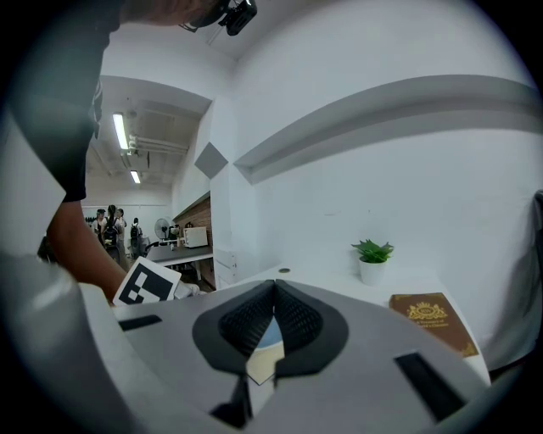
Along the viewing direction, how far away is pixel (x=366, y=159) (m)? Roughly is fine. about 0.45 meters
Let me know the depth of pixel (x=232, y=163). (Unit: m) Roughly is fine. about 0.87 meters
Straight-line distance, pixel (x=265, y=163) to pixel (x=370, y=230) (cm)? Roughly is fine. about 75 centimeters
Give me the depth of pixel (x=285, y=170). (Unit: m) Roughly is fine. about 0.75 meters
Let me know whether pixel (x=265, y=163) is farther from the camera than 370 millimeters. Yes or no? yes
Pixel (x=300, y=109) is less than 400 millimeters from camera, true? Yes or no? no
